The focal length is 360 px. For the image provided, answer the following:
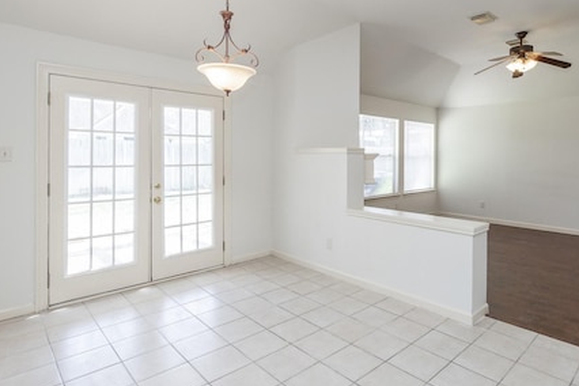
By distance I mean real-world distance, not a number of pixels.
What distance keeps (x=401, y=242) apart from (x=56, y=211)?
3.32 meters

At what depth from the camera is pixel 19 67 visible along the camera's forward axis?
3393mm

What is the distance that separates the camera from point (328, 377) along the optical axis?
246 cm

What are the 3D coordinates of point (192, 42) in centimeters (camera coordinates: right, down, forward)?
(-105, -168, 394)

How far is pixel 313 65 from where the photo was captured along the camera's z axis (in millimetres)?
4382

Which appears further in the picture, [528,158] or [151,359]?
[528,158]

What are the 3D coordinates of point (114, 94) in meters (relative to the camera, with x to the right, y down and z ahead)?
(-1.77, -1.04, 3.83)

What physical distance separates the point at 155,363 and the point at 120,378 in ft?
0.73

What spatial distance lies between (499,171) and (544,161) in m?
0.85

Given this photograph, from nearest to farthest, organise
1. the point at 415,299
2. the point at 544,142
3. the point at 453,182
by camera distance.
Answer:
the point at 415,299, the point at 544,142, the point at 453,182

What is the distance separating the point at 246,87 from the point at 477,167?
534 cm

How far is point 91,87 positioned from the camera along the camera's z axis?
12.2 feet

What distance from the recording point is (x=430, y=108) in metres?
7.51

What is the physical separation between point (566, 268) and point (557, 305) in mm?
1337

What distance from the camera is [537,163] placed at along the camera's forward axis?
629 cm

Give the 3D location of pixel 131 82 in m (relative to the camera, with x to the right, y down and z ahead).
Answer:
(-1.65, -1.20, 3.90)

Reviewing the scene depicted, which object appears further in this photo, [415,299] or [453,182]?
[453,182]

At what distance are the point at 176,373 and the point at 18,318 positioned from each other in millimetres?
1862

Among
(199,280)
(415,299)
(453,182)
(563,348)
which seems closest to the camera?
(563,348)

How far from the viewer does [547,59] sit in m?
3.67

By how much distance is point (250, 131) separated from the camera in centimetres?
483

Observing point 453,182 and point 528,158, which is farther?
point 453,182

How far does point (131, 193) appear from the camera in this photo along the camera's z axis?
4.04 meters
